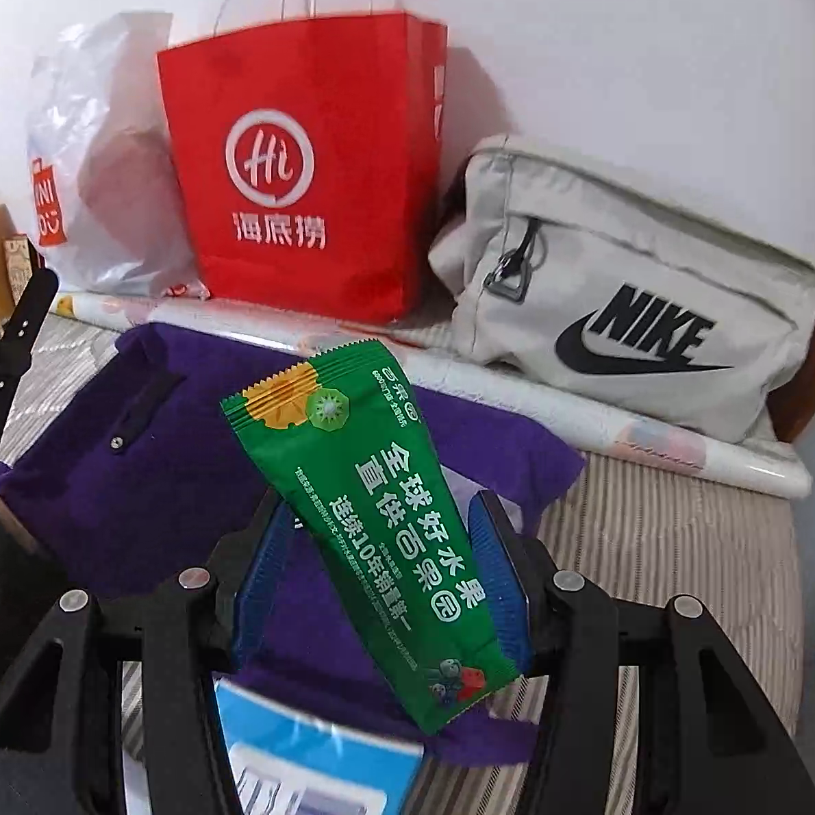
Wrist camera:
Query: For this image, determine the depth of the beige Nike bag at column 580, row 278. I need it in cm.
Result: About 26.2 cm.
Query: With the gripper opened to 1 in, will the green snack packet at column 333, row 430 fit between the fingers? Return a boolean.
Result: False
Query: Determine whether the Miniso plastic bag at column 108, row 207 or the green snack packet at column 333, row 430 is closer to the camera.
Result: The green snack packet, I think.
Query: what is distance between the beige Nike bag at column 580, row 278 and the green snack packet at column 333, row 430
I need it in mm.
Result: My estimate is 227 mm.
